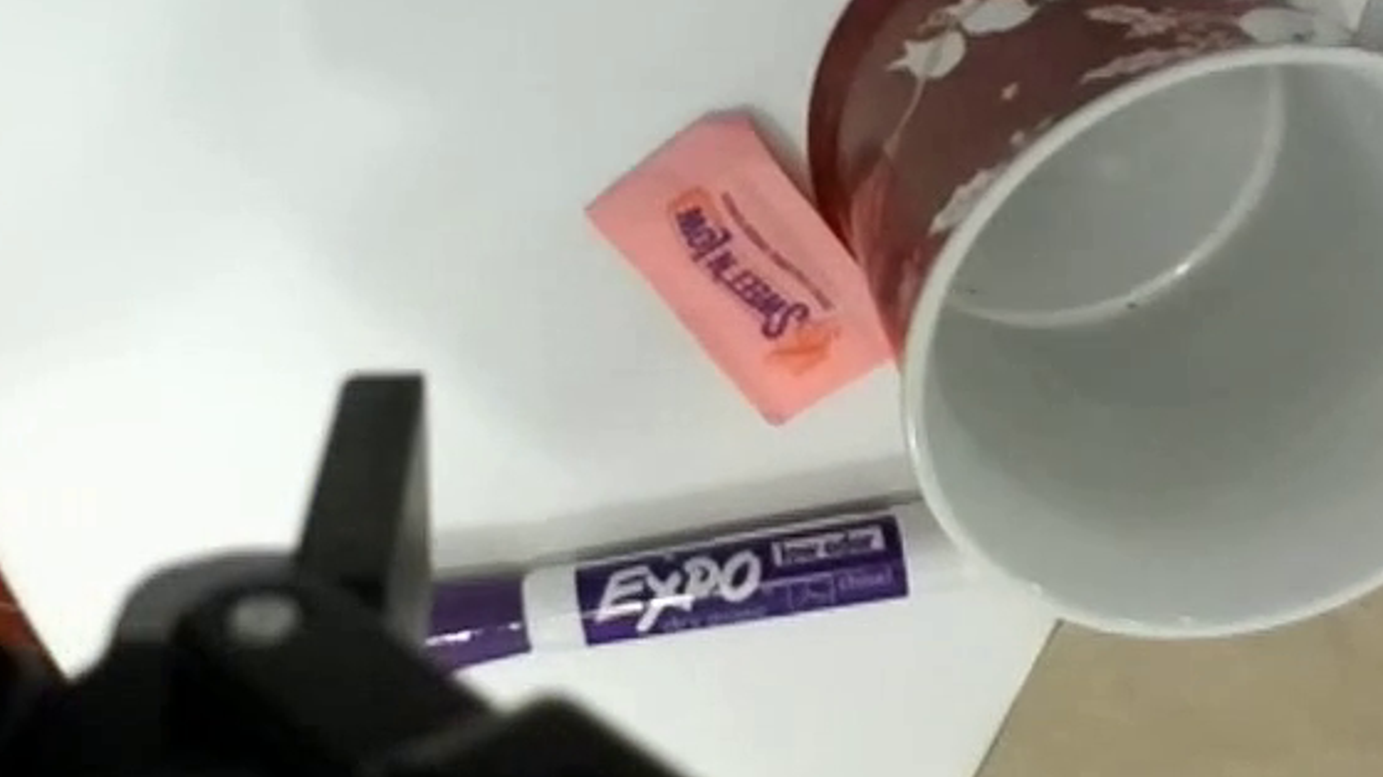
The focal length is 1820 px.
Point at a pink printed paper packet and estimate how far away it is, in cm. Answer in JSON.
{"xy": [736, 268], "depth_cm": 33.5}
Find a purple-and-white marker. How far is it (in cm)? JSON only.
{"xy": [718, 585], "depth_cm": 35.5}
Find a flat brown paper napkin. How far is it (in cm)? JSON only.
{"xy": [1275, 723], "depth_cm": 39.5}
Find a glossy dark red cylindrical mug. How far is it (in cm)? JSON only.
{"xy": [1198, 231], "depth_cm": 34.1}
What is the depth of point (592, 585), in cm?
35.9
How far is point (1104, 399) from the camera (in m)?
0.321
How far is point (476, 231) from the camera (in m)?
0.334
